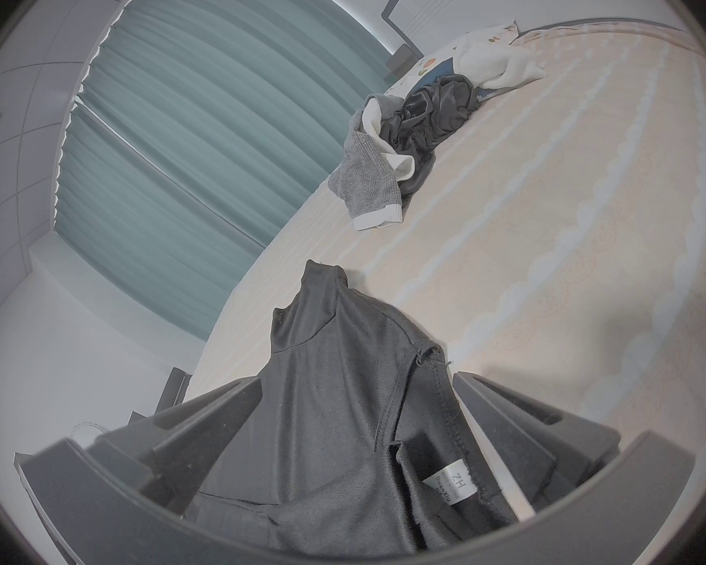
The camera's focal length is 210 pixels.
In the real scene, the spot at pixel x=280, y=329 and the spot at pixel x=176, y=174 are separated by 1.744m, point to point.
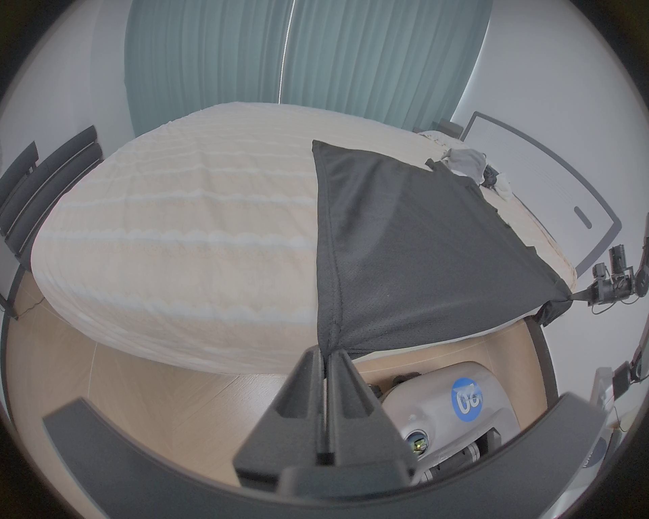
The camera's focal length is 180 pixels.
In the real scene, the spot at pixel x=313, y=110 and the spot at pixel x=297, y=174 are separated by 0.971m, point to point.
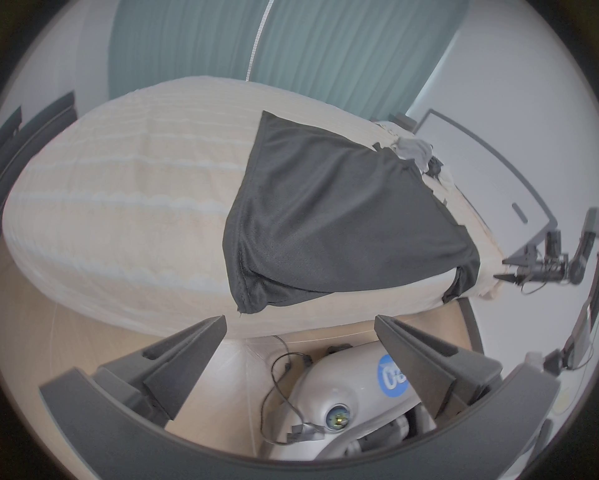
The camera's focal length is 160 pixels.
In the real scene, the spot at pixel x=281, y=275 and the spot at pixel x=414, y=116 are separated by 2.247m, point to point.
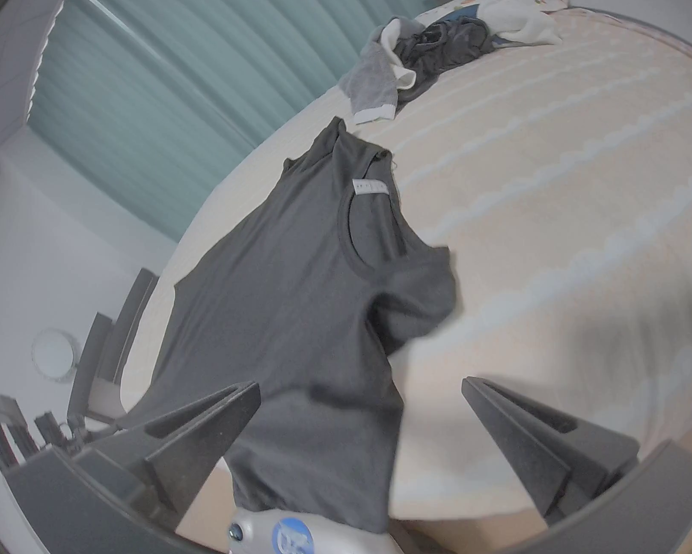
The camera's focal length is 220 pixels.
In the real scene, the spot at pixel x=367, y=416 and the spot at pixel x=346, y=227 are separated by 0.158m, point to point.
